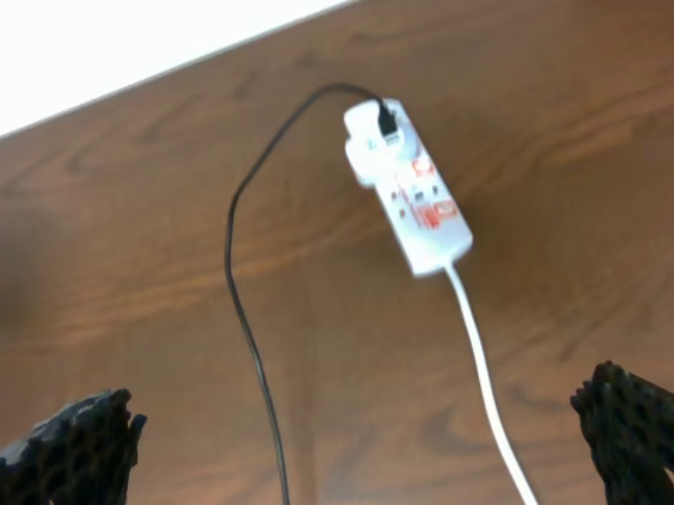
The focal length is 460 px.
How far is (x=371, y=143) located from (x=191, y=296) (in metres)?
0.243

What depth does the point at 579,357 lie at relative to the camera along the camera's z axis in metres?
0.383

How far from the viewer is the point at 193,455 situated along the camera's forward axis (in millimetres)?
412

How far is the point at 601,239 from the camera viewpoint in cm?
42.1

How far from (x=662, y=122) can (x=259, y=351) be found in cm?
46.9

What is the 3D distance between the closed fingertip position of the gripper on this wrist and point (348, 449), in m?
0.323

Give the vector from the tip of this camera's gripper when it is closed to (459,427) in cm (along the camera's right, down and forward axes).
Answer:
(10.2, 11.1, 28.4)

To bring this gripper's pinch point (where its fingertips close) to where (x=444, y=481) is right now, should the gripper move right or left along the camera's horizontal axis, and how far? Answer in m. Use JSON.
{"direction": "right", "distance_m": 0.086}

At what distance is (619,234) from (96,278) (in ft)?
1.786

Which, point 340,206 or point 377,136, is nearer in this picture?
point 377,136

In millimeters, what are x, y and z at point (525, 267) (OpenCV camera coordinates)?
(177, 14, 423)

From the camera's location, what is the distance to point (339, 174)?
1.669 feet

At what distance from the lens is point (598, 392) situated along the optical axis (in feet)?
0.274

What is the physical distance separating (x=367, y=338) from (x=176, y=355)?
19.3cm

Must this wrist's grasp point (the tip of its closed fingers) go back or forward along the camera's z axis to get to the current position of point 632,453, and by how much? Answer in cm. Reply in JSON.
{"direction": "back", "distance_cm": 2.2}

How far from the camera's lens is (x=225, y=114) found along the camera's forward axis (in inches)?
22.88

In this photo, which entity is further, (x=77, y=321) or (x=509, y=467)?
(x=77, y=321)

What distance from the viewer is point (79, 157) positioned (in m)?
0.599

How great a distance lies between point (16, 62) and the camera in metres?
0.568

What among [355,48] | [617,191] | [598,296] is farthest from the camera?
[355,48]

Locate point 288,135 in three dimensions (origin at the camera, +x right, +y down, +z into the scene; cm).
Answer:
(-5.8, -14.1, 54.7)

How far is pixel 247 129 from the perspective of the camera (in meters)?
0.563

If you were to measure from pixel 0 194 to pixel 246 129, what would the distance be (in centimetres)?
34.0

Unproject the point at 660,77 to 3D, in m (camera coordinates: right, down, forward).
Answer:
(0.349, -0.188, 0.482)

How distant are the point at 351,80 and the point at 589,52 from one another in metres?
0.275

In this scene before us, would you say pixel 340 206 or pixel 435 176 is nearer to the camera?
pixel 435 176

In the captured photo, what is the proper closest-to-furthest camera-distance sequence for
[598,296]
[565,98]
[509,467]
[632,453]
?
1. [632,453]
2. [509,467]
3. [598,296]
4. [565,98]
